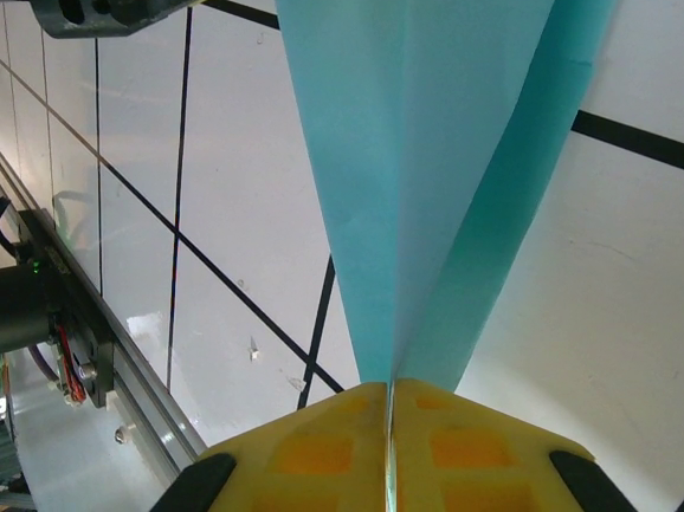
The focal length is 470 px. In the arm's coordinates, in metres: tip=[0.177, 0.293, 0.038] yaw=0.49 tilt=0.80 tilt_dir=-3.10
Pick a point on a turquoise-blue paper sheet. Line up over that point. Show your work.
Turquoise-blue paper sheet: pixel (440, 57)
Where the gripper would land: (459, 365)
Gap right in the image ≈ -0.002 m
Gap up in the image ≈ 0.070 m
Image right, in the arm's axes = (cos(yaw), sin(yaw)) = (cos(0.49), sin(0.49)) = (0.882, 0.471)
Image up, in the arm's axes = (-sin(yaw), cos(yaw)) = (-0.471, 0.882)
Move = gap right × image right + gap up × image up = -0.002 × (0.882, 0.471) + 0.070 × (-0.471, 0.882) = (-0.035, 0.061) m
New position = tip + move = (0.177, 0.293) + (-0.035, 0.061) = (0.142, 0.354) m
Length of the move = √((-0.035)² + 0.061²) = 0.070 m
Lined up already (within 0.02 m)? 0.070 ≥ 0.02, so no
